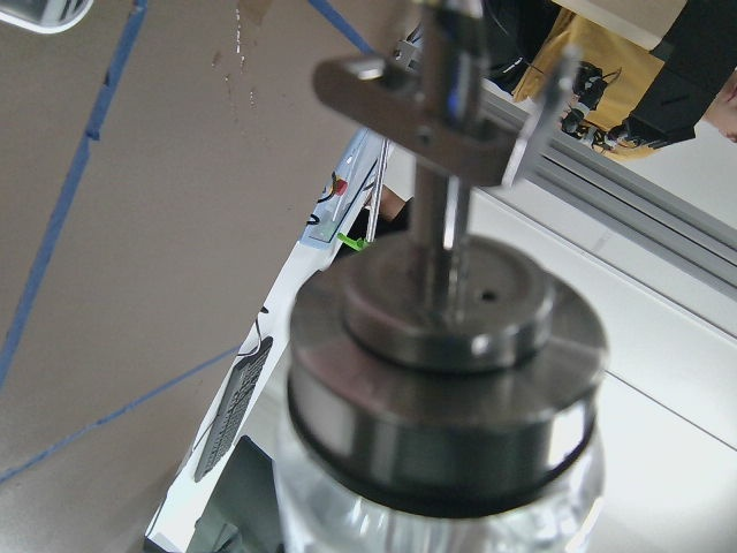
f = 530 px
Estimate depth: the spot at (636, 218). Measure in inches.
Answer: Around 21.6 in.
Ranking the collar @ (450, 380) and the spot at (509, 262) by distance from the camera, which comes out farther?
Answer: The spot at (509, 262) is further.
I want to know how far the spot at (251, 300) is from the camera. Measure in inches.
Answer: Looks like 26.2 in.
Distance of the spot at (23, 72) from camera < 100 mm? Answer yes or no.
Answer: no
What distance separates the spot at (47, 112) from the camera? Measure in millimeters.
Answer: Its depth is about 245 mm.
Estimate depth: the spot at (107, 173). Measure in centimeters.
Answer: 30.5 cm from the camera.
